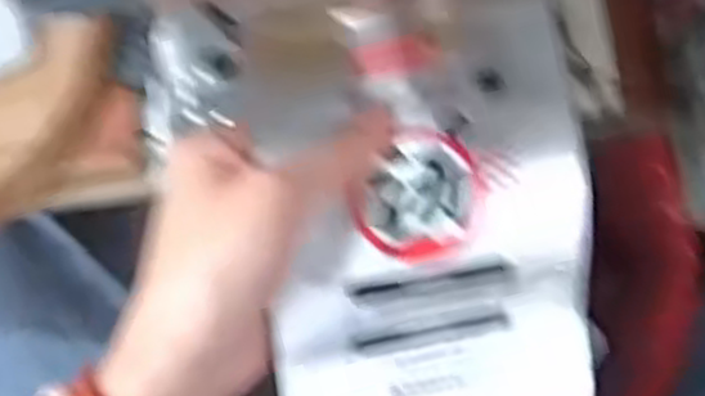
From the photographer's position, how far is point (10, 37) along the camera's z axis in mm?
412

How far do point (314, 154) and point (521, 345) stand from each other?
107mm

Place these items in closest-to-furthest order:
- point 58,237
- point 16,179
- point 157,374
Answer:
point 157,374 → point 16,179 → point 58,237

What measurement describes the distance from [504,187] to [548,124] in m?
0.03

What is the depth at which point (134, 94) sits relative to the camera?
1.379ft

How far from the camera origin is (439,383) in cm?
36.5

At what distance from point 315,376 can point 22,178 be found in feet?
0.54

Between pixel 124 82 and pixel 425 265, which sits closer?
pixel 425 265

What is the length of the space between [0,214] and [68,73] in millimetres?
68

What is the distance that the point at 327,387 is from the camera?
35.1 cm

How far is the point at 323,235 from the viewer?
1.161 ft

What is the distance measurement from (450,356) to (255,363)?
76 mm

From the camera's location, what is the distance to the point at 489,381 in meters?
0.37

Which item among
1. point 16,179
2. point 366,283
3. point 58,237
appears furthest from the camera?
point 58,237

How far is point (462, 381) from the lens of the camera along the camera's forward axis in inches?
14.49

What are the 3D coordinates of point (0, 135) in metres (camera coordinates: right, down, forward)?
(-0.150, -0.027, 0.417)

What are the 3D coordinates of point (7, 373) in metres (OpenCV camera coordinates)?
(-0.171, 0.087, 0.481)

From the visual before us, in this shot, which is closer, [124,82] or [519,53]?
[519,53]

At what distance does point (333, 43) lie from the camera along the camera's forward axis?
37.0cm

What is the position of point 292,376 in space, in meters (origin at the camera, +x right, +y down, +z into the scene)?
(-0.021, 0.063, 0.347)

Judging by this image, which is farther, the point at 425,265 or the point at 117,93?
the point at 117,93

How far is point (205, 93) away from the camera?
1.372ft

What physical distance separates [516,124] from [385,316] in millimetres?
87
